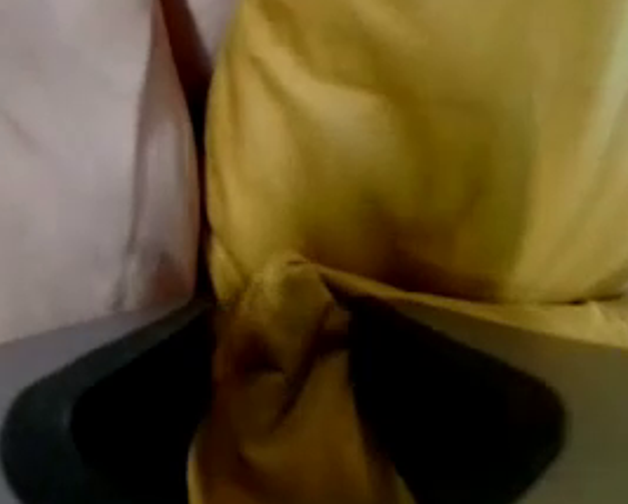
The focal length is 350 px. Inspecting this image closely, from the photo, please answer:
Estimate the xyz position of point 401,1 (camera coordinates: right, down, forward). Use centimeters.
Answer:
(3.1, -8.0, 9.6)

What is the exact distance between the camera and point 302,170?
13.2 cm

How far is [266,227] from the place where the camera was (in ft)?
0.473

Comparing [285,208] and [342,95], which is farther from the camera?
[285,208]

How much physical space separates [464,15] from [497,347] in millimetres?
97

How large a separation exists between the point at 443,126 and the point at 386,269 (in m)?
0.058

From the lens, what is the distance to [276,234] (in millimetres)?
146

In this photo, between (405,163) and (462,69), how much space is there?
0.038 metres

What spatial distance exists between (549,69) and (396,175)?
0.214 ft

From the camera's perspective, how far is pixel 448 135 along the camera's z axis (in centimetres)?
11.6

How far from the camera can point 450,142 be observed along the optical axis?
4.60 inches

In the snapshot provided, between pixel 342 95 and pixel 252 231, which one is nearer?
pixel 342 95

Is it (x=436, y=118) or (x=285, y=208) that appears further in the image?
(x=285, y=208)

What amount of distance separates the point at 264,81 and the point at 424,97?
6.1 cm

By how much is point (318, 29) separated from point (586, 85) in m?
0.099

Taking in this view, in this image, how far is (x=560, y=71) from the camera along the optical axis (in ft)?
0.321

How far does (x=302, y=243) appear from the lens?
14.6 centimetres

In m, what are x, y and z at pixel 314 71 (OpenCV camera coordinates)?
(0.001, -0.066, 0.119)

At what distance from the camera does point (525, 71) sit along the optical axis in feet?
0.329

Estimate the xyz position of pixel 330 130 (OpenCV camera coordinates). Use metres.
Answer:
(0.006, -0.042, 0.121)

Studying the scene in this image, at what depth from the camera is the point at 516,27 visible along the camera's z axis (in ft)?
0.304
